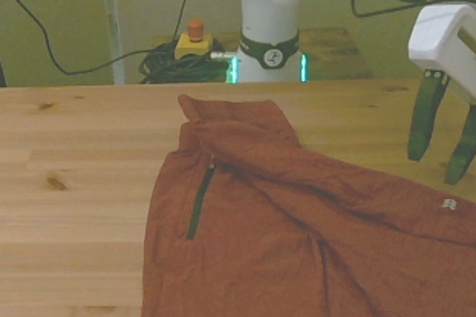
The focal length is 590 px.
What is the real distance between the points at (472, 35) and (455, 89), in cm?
7.1
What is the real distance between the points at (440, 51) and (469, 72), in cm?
6.3
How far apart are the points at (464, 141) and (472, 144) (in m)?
0.011
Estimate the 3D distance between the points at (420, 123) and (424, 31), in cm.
10.1
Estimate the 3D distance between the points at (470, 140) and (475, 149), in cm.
1.2
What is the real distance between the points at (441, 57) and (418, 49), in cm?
2.5
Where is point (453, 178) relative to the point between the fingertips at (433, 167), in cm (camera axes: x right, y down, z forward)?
3.2, 1.4, 2.0
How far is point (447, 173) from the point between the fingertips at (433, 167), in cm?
4.1
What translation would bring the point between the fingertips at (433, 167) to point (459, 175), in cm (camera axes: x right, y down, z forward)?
3.8, 1.0, 1.6
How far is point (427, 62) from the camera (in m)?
0.652
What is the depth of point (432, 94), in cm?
65.5
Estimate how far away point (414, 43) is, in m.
0.647
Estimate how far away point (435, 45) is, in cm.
62.7
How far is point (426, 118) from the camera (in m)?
0.655
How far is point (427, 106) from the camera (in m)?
0.656
